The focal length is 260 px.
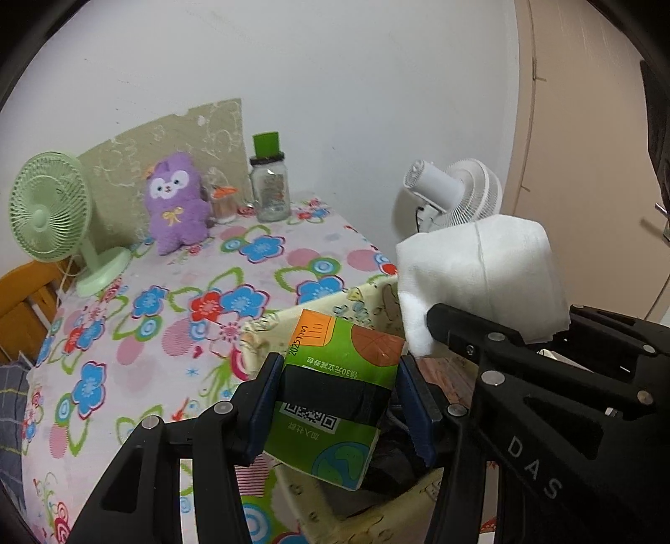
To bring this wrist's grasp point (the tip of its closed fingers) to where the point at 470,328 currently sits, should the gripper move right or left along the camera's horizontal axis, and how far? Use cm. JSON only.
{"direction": "right", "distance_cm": 5.5}

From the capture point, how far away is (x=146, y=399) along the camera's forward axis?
0.699ft

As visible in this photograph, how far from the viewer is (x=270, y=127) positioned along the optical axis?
1.667 feet

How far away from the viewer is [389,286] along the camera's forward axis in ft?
0.68

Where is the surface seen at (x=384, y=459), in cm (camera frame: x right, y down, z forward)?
(2.9, 10.5, 13.6)

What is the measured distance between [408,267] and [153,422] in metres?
0.14

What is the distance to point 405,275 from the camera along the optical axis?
0.445 feet

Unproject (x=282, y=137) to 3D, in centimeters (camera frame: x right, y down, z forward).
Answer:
(-13.5, -37.8, 53.6)

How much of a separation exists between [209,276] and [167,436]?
360mm

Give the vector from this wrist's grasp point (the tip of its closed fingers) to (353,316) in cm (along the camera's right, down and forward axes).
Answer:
(1.3, -1.6, 7.4)

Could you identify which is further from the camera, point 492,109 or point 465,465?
point 492,109

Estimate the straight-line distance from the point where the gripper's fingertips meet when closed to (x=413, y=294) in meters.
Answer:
0.05

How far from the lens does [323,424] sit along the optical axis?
0.09 meters

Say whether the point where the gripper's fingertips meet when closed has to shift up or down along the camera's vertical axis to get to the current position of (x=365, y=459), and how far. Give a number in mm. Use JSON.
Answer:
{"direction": "down", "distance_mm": 29}

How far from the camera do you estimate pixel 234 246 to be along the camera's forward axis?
1.467 feet

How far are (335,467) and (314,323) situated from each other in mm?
64

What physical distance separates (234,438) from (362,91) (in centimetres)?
74.1

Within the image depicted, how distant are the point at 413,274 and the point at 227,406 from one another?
4.19 inches

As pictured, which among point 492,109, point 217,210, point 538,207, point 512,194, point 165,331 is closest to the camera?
point 165,331

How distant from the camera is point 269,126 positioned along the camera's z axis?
50.6 cm

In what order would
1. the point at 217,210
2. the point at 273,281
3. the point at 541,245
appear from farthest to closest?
the point at 217,210
the point at 273,281
the point at 541,245

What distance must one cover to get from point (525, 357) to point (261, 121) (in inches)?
25.39

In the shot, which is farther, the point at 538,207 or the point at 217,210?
the point at 538,207

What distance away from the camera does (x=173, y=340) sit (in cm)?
28.1

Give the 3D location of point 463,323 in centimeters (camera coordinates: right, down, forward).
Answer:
(5.3, 1.3, 10.0)

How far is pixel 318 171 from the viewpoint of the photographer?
0.63m
